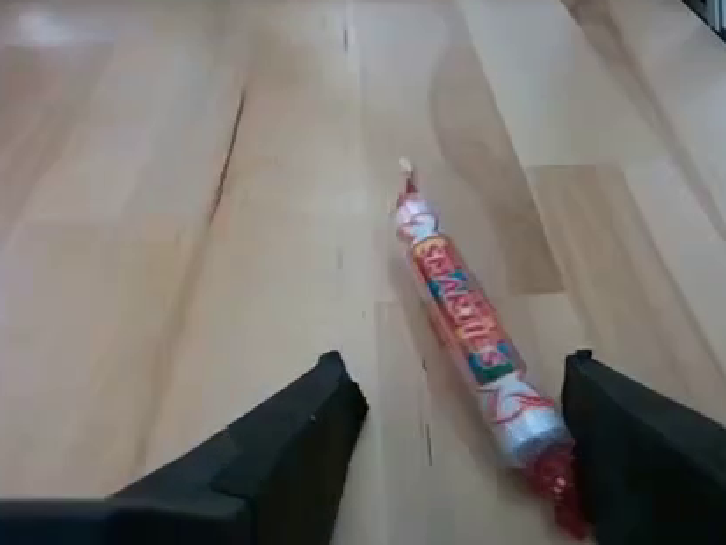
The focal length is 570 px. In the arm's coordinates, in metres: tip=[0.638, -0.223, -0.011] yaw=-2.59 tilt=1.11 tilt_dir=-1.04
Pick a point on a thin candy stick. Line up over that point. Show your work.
Thin candy stick: at (475, 341)
Where the gripper would land: (456, 380)
Offset right in the image ≈ 0.002 m
Offset up in the image ≈ 0.003 m
Image right, in the arm's axes = (cos(yaw), sin(yaw)) = (cos(-2.59), sin(-2.59)) = (-0.852, -0.524)
Image up, in the arm's axes = (-sin(yaw), cos(yaw)) = (0.524, -0.852)
Move = offset right × image right + offset up × image up = 0.002 × (-0.852, -0.524) + 0.003 × (0.524, -0.852) = (0.000, -0.004) m
Target = tip + move = (0.638, -0.223) + (0.000, -0.004) = (0.638, -0.227) m
Distance to move = √(0.000² + (-0.004)²) = 0.004 m
Lined up before moving (within 0.02 m)? 0.004 < 0.02, so yes
